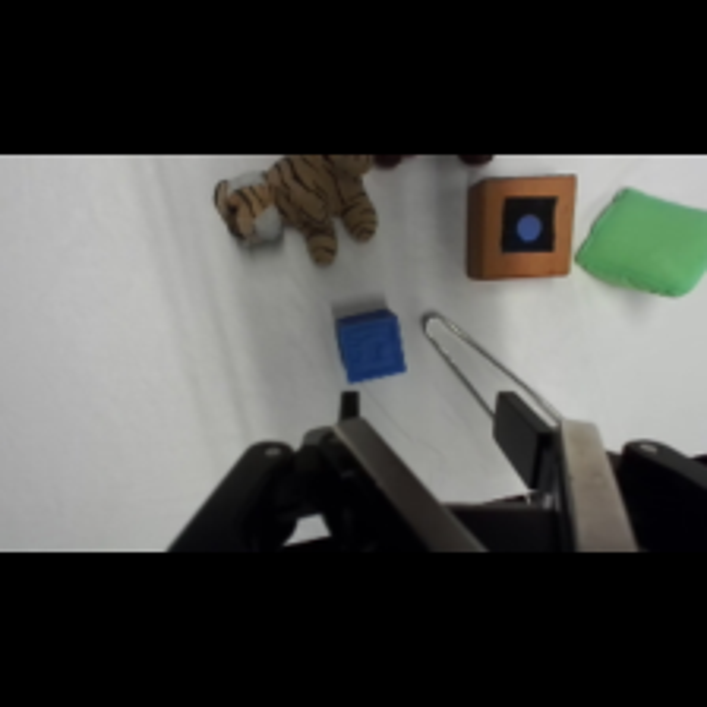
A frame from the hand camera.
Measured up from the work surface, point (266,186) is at 1.8 inches.
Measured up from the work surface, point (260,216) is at 2.1 inches.
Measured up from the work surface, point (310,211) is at 2.6 inches.
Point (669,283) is 2.3 inches above the work surface.
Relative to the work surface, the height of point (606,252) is 0.9 inches.
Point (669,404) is 0.0 inches above the work surface.
